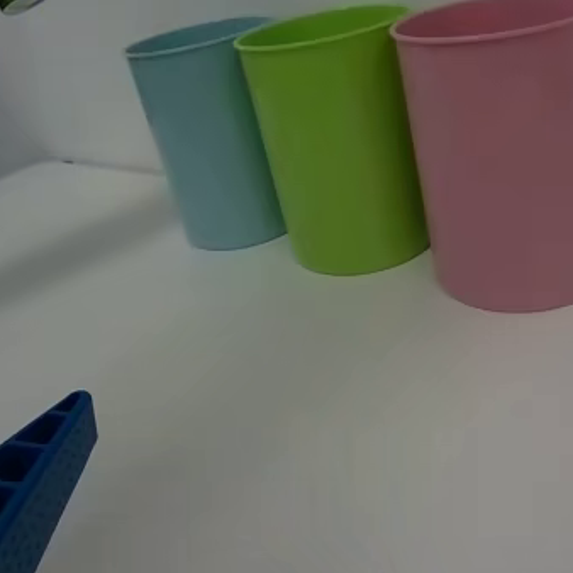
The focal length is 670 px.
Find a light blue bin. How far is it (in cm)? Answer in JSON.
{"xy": [197, 102], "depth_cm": 62.0}
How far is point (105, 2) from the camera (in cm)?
84.5
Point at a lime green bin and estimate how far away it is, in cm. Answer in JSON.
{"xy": [333, 117], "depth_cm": 53.2}
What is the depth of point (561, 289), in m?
0.502
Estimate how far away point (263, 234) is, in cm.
70.2
